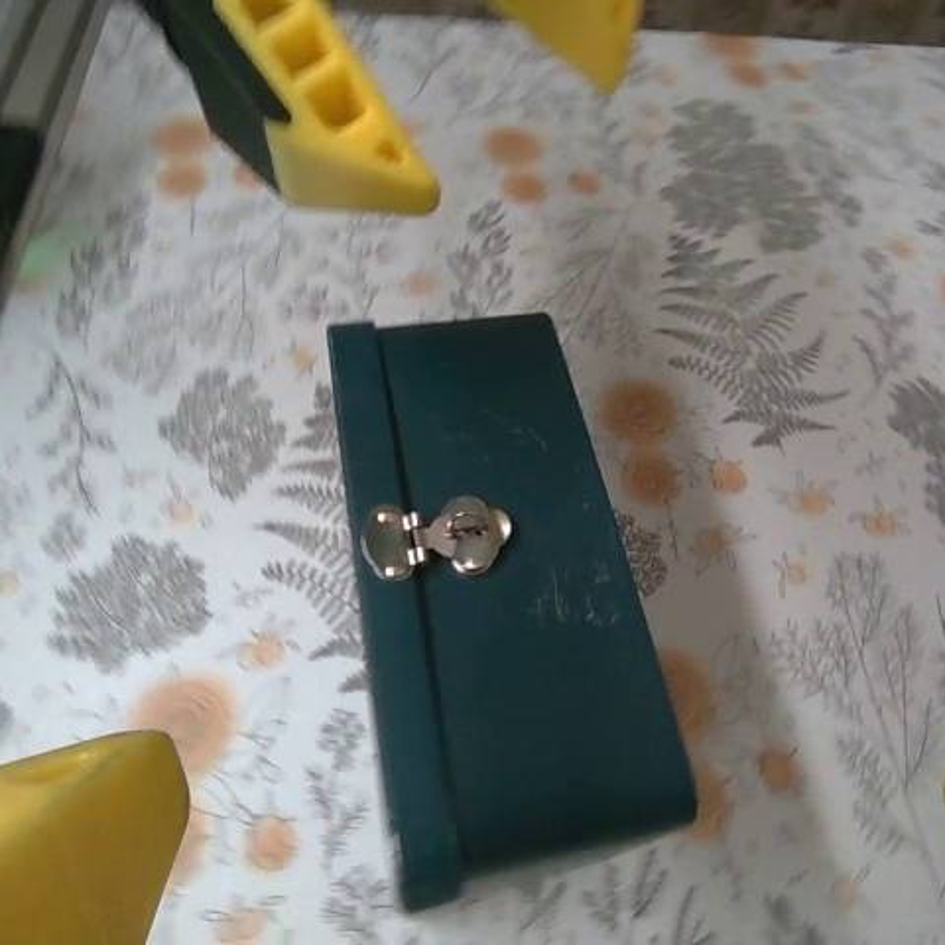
Query: How far away along the pointing direction is the shiny metal clasp from the gripper fingertips?
(1) 42 cm
(2) 11 cm
(3) 22 cm
Result: 2
